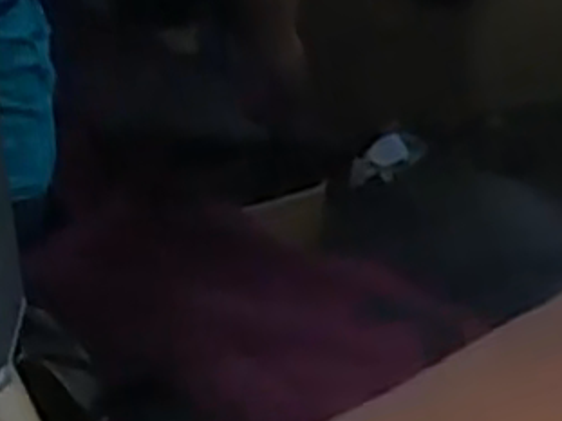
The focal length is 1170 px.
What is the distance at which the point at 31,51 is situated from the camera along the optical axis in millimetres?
1085

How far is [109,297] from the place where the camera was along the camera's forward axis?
0.897m

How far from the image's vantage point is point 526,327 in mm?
373

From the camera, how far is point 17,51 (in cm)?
105.6

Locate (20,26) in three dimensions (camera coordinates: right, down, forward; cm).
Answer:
(-24.1, -17.1, 106.3)

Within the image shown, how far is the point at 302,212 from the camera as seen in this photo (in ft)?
5.620

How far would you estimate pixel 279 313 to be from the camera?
0.942 m

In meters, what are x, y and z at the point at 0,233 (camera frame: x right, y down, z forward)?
(-0.141, 0.012, 0.578)

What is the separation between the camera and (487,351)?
36.6 centimetres

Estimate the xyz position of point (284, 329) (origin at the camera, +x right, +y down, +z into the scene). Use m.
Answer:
(0.002, 0.093, 0.919)

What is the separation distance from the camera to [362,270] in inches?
43.04

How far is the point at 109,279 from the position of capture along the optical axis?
36.73 inches
